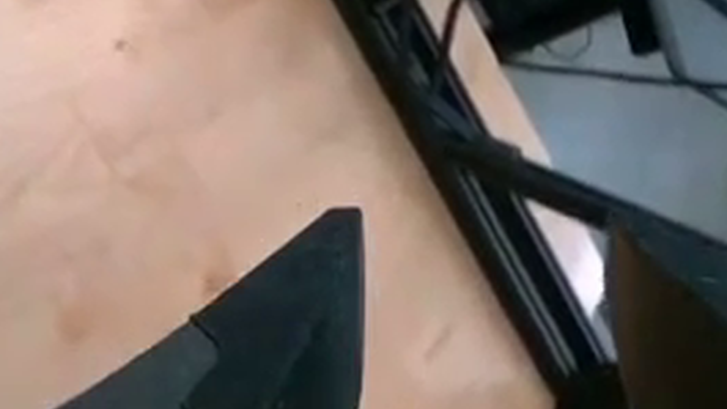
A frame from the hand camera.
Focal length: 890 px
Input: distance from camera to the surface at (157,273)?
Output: 43.8 centimetres
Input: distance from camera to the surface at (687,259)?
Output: 9.0 centimetres
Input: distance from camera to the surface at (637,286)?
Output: 9.4 centimetres
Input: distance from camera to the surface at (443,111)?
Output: 62.6 centimetres
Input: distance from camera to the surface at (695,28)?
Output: 104.8 centimetres
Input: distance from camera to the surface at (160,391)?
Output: 6.7 centimetres
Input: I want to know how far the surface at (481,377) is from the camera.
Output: 62.4 centimetres
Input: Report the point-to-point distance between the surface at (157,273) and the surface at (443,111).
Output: 26.3 centimetres
